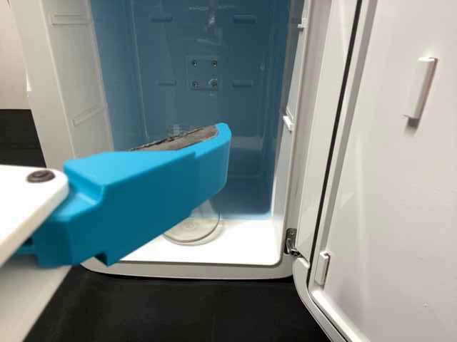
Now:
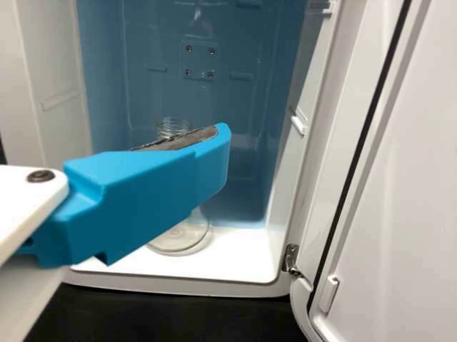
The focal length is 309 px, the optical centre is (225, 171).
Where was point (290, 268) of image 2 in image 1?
[290, 250]
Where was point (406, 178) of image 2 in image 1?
[370, 161]
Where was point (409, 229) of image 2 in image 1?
[376, 203]
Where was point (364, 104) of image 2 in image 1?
[334, 102]
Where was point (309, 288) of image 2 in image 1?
[307, 265]
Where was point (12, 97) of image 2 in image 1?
[50, 117]
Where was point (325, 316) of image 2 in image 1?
[322, 288]
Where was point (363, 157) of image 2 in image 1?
[336, 146]
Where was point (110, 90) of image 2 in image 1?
[128, 104]
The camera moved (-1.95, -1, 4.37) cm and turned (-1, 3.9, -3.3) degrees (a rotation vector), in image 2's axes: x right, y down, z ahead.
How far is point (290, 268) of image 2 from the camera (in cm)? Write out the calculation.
Match in image 1: (290, 250)
Lens distortion: small
With the camera's turn undone = (290, 250) rotated by (1, -3.9, 3.3) degrees = (264, 246)
Parallax in x = 264 - 290 = -26 px
Pixels from centre = 264 - 225 = 39 px
Depth = (focal length * move right - pixels from centre * move ahead) / parallax = (309 * (-1.95) - 39 * 4.37) / (-26) = (-602.55 - 170.43) / (-26) = -772.98 / (-26) = 29.7 cm
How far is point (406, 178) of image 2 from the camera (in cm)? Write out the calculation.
Match in image 1: (370, 161)
Lens distortion: small
With the camera's turn undone = (370, 161) rotated by (1, -3.9, 3.3) degrees = (346, 163)
Parallax in x = 346 - 406 = -60 px
Pixels from centre = 346 - 225 = 121 px
Depth = (focal length * move right - pixels from centre * move ahead) / parallax = (309 * (-1.95) - 121 * 4.37) / (-60) = (-602.55 - 528.77) / (-60) = -1131.32 / (-60) = 18.9 cm
